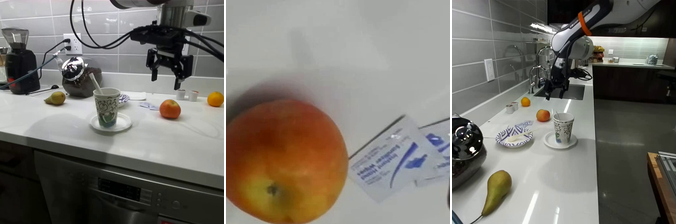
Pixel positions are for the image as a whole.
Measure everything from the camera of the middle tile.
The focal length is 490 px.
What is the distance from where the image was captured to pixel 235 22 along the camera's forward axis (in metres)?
0.270

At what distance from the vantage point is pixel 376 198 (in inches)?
14.56

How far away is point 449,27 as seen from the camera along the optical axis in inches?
12.46

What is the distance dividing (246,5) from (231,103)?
2.47 inches

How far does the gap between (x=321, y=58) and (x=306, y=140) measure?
0.197 ft

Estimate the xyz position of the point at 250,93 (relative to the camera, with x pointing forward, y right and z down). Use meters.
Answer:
(0.296, -0.053, -0.011)

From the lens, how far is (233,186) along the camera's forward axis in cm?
26.6

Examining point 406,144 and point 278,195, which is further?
point 406,144

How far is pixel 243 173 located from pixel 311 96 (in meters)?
0.075

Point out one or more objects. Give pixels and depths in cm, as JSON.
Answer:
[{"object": "apple", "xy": [280, 163], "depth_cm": 25.8}]

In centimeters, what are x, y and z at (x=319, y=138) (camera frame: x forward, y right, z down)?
(26.9, -1.0, 1.5)

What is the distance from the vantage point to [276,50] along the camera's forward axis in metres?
0.287

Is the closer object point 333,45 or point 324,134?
point 324,134

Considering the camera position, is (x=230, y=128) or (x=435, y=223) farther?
(x=435, y=223)

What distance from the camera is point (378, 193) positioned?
367mm

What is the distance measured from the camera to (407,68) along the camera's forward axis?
1.056 ft

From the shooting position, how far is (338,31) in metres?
0.294

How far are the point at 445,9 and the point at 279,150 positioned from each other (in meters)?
0.134
